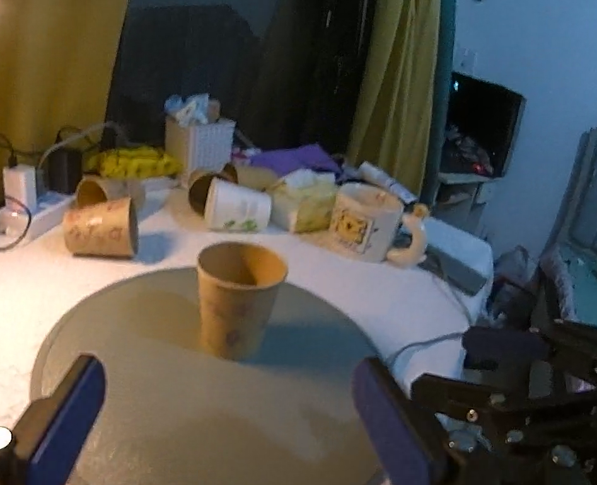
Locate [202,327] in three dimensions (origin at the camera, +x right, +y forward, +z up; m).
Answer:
(-0.081, 0.317, -0.073)

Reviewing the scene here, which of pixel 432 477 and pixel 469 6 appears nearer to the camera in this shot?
pixel 432 477

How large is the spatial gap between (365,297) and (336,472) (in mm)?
248

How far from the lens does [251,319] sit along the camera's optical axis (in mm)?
295

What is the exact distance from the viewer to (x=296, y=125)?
1310 millimetres

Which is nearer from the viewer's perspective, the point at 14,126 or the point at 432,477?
the point at 432,477

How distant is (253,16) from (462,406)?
119.3cm

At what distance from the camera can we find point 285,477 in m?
0.23

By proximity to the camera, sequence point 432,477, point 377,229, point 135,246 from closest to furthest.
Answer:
1. point 432,477
2. point 135,246
3. point 377,229

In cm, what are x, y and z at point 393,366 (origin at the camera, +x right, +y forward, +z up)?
(9.7, 35.8, -11.8)

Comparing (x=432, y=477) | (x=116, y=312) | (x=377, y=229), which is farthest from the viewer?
(x=377, y=229)

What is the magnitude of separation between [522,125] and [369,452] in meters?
2.22

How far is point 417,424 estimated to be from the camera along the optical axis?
0.08 metres

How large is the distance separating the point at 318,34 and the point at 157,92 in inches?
24.59

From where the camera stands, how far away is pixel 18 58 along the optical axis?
360 mm

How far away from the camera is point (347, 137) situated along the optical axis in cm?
129.9

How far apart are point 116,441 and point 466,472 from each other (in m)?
0.23

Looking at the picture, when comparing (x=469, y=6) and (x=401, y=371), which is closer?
(x=401, y=371)

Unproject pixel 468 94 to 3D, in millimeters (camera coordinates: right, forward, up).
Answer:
(916, 1779, 763)

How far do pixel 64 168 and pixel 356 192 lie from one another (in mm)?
432

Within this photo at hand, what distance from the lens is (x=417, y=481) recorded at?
7.3 cm

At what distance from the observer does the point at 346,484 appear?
0.23m

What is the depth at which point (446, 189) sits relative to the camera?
1453 mm
